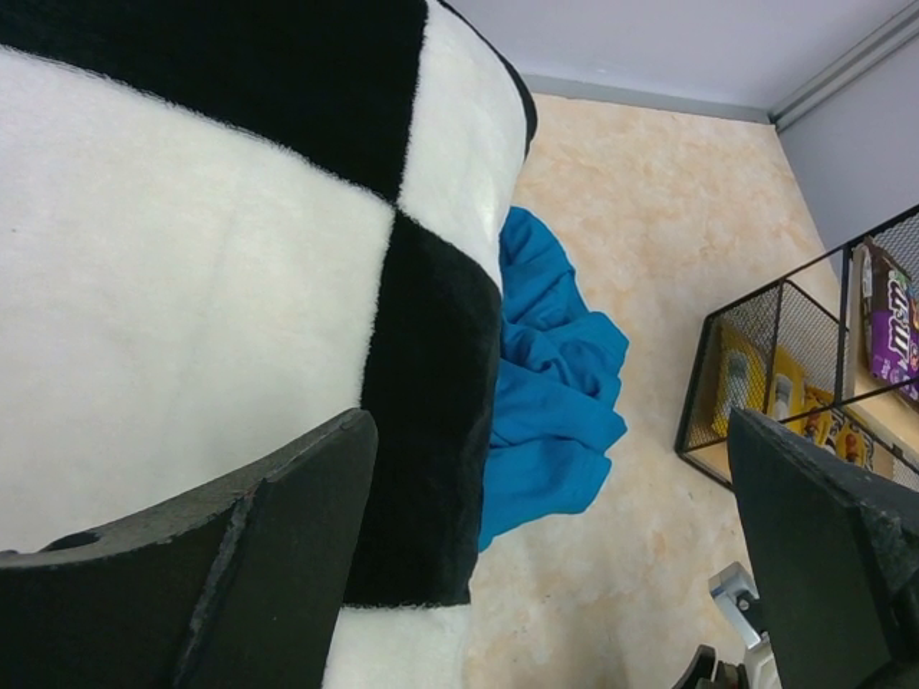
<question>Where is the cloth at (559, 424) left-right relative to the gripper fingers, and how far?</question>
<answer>Right: 0.006m.</answer>
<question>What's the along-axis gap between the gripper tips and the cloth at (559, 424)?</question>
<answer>0.151m.</answer>
